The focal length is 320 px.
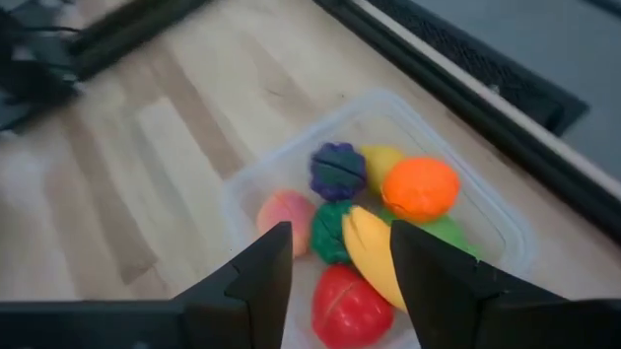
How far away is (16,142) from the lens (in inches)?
15.87

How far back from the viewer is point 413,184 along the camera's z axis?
215 mm

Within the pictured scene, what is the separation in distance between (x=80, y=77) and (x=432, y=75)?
1.431 ft

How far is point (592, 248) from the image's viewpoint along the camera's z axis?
0.25m

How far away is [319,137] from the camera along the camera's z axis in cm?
33.2

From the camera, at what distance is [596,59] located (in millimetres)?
1287

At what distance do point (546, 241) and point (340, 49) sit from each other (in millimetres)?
281

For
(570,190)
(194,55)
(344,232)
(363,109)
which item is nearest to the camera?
(344,232)

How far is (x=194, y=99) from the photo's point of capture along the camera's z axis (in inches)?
15.08

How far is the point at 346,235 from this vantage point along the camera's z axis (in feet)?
0.71

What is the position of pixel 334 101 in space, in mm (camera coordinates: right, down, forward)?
(26, -79, 348)

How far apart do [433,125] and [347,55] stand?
0.13 m

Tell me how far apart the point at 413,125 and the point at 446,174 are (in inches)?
4.62

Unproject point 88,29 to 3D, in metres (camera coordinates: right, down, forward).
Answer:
(-0.311, -0.203, 0.445)

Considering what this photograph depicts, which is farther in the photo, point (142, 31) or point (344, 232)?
point (142, 31)

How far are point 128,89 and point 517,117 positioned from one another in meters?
0.44

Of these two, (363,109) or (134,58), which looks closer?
(363,109)

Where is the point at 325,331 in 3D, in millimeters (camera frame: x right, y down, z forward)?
(10, 106, 214)

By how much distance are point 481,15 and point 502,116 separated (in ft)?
4.97

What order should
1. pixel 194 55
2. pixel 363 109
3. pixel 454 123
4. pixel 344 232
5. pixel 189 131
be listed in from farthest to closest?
pixel 194 55 → pixel 189 131 → pixel 363 109 → pixel 454 123 → pixel 344 232

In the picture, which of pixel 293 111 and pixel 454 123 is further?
pixel 293 111

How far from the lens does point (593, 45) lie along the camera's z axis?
131.7 centimetres

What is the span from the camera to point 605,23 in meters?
1.36
